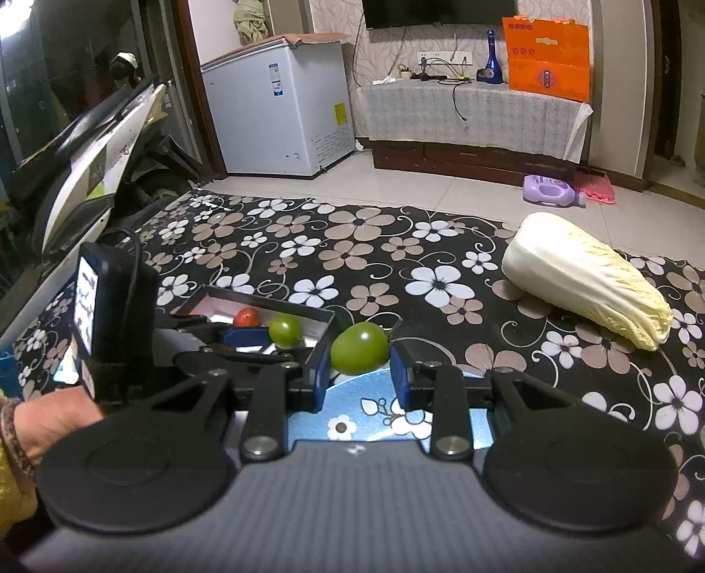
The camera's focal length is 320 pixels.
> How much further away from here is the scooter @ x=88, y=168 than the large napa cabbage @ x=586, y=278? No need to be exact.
54 cm
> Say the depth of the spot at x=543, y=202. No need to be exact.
132 cm
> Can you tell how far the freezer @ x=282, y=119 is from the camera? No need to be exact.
172 cm
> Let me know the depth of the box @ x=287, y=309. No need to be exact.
31 cm
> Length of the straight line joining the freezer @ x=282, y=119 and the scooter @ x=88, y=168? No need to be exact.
117 cm
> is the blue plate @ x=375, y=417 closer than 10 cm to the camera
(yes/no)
No
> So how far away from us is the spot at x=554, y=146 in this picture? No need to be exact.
129 cm
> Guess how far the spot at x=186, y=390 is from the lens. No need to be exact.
8 cm
